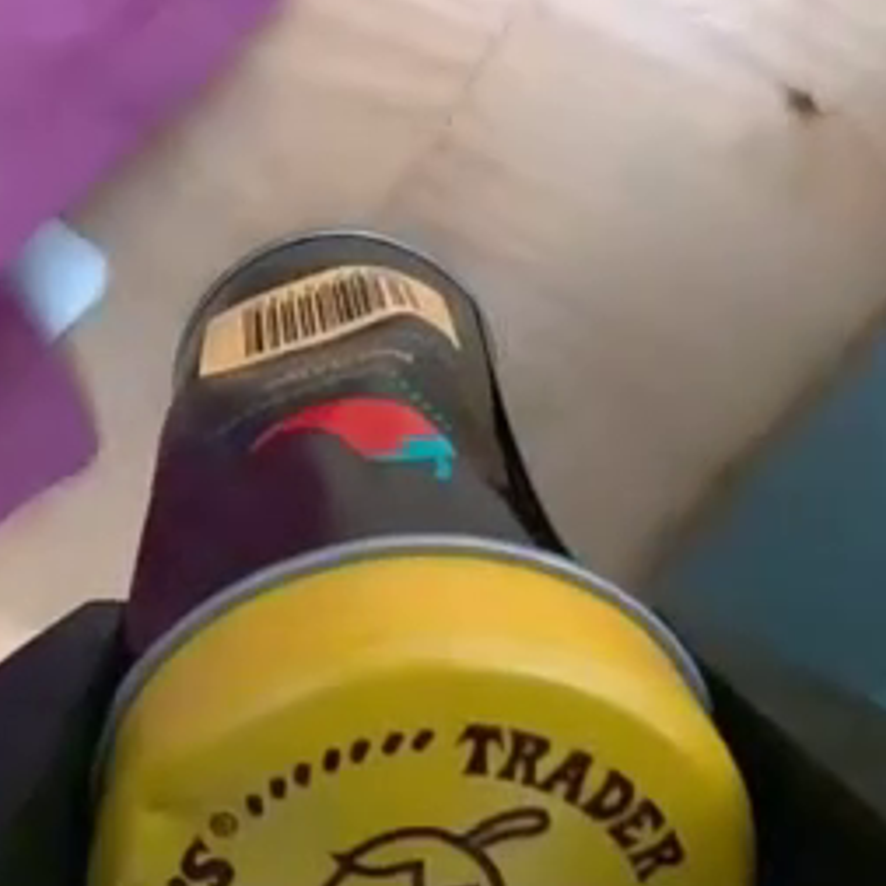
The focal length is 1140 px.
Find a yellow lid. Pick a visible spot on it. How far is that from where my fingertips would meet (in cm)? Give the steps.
Where the fingertips would meet: pixel (404, 648), depth ≈ 10.9 cm
Yellow lid: pixel (418, 870), depth ≈ 7.4 cm
Forward = object depth - fingertip depth = 7.4 - 10.9 = -3.5 cm
Right of the fingertips ≈ -0.2 cm
Down from the fingertips ≈ 0.9 cm
Total distance = sqrt(forward^2 + right^2 + down^2) = sqrt((-3.5)^2 + (-0.2)^2 + 0.9^2) = 3.6 cm
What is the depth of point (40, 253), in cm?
18.6
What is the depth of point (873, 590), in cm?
14.3
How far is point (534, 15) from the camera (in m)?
0.17
